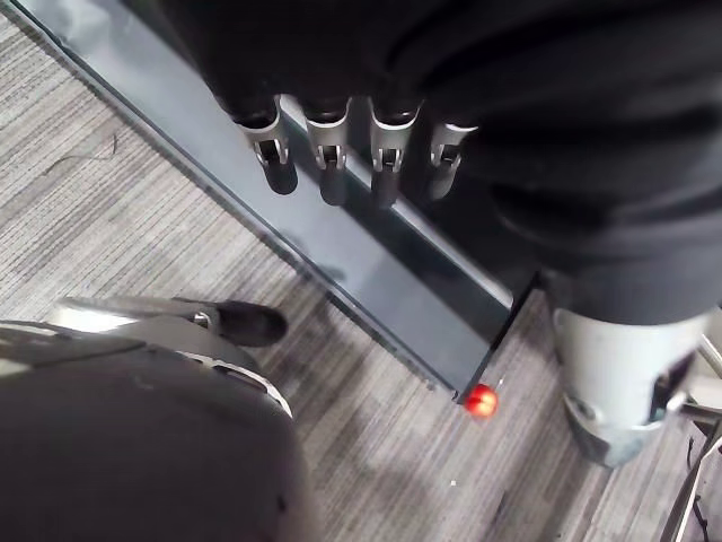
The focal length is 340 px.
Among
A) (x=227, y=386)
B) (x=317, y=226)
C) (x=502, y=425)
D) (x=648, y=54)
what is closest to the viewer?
(x=648, y=54)

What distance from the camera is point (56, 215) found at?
1.592ft

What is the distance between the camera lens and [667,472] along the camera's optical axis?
2.772 ft

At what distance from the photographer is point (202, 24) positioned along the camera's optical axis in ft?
0.213

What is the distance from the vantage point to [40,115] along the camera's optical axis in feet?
1.598

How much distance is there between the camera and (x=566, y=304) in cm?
9.6

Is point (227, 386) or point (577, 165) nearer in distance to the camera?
point (577, 165)

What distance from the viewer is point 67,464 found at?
9.1 centimetres

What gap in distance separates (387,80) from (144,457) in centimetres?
12.9

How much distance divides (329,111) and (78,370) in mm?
136

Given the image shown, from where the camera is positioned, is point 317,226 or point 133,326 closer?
point 133,326

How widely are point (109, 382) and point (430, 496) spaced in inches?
25.61

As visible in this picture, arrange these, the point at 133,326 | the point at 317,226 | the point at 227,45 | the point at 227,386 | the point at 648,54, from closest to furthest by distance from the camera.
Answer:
the point at 648,54 → the point at 227,45 → the point at 227,386 → the point at 133,326 → the point at 317,226

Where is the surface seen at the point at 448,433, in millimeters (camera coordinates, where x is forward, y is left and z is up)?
(659, -147, -293)

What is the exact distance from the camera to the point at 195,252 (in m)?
0.539

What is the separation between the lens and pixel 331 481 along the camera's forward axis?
1.901ft

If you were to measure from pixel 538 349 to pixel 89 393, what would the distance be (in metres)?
0.790

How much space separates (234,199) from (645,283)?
441mm

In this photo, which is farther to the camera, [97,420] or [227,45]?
[97,420]

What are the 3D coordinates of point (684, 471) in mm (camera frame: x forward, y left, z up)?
(868, -799, -490)

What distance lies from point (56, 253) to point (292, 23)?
60.3cm

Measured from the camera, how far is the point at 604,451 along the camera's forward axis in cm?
14.7

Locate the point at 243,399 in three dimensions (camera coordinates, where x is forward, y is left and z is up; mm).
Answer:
(178, 67, -62)
